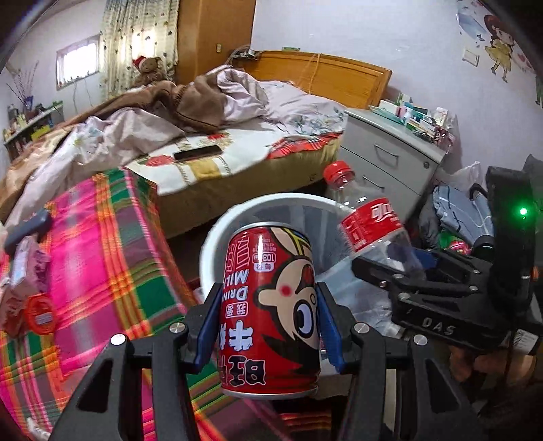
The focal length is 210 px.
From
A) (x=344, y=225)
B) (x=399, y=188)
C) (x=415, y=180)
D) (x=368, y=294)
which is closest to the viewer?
(x=344, y=225)

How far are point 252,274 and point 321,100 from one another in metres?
1.011

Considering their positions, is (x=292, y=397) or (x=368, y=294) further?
(x=368, y=294)

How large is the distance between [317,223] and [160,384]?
0.980 feet

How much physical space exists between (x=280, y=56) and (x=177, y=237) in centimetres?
145.1

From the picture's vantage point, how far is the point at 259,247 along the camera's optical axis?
100 mm

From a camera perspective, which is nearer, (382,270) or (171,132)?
(382,270)

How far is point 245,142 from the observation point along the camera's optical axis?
2.304 ft

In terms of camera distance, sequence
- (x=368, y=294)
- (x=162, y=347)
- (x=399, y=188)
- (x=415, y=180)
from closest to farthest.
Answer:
(x=162, y=347)
(x=368, y=294)
(x=415, y=180)
(x=399, y=188)

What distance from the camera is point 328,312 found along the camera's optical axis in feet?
0.285

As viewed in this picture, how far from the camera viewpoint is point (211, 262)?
0.205m

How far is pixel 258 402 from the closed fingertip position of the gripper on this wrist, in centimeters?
11.1

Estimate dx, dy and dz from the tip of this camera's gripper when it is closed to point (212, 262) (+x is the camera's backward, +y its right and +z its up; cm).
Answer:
(-7.5, -5.7, 0.7)

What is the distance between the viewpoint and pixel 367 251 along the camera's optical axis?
0.155 m

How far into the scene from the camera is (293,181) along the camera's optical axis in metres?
0.746

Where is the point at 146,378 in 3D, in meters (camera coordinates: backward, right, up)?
(-0.121, -0.101, -0.120)

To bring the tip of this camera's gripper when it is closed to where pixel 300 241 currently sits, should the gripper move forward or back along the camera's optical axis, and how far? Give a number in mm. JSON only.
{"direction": "back", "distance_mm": 23}

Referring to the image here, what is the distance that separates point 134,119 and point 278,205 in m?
0.651

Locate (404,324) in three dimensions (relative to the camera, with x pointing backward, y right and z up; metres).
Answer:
(-0.094, 0.078, -0.052)

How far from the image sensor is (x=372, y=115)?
642 millimetres

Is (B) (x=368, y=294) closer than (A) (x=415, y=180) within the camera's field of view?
Yes

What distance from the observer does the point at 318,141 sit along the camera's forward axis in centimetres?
76.1

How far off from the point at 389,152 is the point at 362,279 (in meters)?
0.636

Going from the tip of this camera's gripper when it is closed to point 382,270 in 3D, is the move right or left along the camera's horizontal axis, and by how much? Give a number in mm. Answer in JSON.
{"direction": "right", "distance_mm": 84}

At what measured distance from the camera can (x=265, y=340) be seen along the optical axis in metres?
0.076

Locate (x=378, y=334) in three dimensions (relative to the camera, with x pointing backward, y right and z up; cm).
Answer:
(-6.8, 4.4, -4.0)

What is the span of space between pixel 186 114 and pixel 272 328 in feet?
2.762
